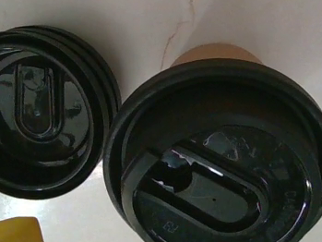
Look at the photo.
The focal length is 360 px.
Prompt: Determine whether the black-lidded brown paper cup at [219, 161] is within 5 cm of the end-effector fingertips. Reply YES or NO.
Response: YES

